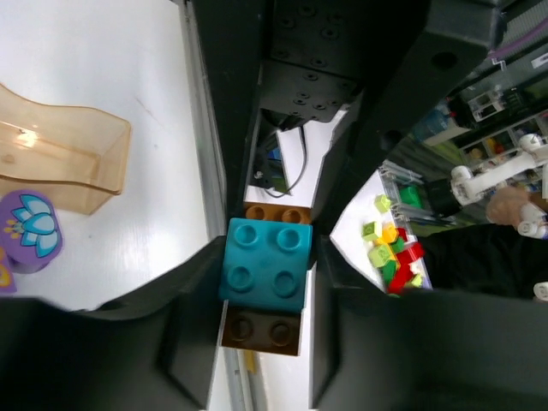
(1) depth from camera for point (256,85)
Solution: ~11.3cm
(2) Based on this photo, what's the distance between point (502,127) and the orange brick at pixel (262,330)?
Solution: ~506.5cm
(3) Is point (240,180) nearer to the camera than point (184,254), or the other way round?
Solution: point (240,180)
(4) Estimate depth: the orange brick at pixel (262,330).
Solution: ~12.9cm
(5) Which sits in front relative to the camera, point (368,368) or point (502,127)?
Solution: point (368,368)
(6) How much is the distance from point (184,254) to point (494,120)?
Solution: ~486.6cm
